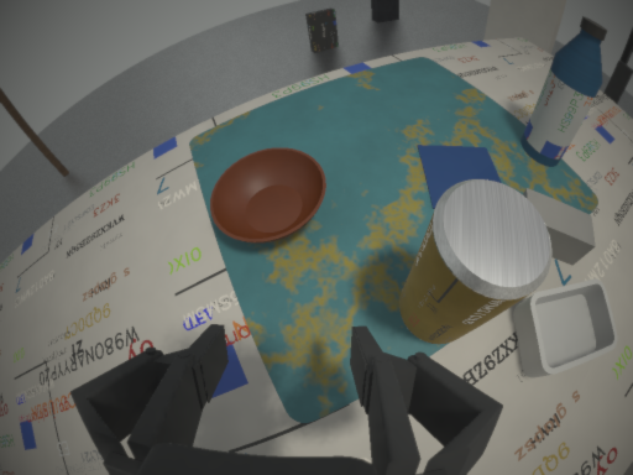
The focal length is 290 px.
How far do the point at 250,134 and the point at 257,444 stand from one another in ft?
1.14

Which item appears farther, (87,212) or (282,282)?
(87,212)

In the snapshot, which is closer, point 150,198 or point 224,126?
point 150,198

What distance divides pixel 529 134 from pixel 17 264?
0.82 metres

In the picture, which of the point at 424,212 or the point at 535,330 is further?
the point at 424,212

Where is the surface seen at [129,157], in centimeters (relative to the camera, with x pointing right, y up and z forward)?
(-142.5, 60.7, 181.4)

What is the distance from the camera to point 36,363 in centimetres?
22.2

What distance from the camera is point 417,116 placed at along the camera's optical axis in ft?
1.11

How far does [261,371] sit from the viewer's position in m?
0.21

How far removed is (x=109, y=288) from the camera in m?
0.27

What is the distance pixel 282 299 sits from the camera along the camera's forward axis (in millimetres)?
239

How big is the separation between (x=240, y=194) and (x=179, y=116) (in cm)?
215.4

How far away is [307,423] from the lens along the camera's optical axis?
7.32 inches

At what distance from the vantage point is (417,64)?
16.26 inches

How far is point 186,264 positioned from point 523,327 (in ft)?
1.03

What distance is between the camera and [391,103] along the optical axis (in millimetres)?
358

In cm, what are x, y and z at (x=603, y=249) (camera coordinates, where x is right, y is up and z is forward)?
(32.9, -1.3, 21.2)

